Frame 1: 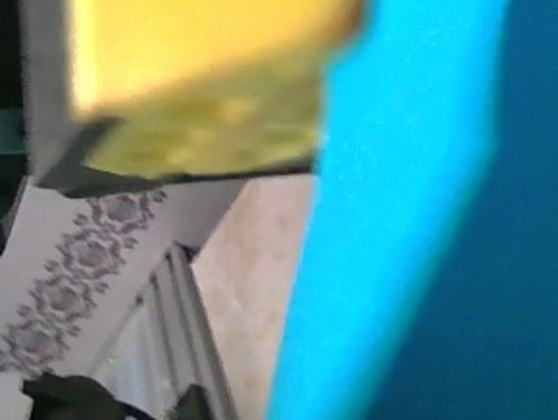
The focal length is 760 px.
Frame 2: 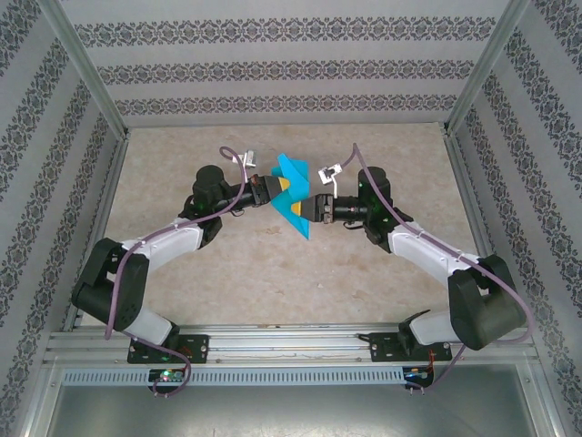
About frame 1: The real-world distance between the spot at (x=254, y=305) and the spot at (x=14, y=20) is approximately 0.473 m.
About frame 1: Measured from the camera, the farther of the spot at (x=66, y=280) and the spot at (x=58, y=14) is the spot at (x=66, y=280).
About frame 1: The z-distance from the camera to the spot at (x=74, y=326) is 0.803 m.
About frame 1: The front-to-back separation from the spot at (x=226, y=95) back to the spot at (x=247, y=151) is 0.029 m.
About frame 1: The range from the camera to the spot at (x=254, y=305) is 0.596 m.
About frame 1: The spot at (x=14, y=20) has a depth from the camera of 0.136 m.
